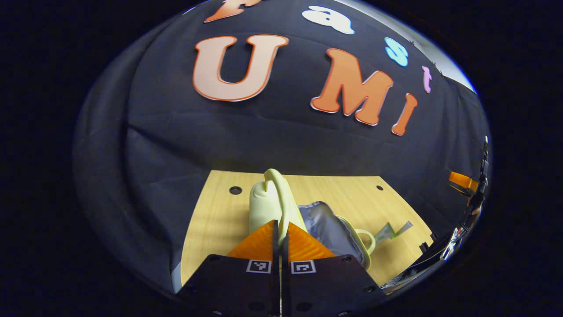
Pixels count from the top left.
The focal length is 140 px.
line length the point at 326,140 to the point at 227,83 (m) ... 0.473
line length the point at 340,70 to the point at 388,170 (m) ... 0.811
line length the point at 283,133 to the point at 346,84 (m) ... 0.338
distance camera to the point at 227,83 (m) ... 0.384
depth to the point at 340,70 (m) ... 0.382
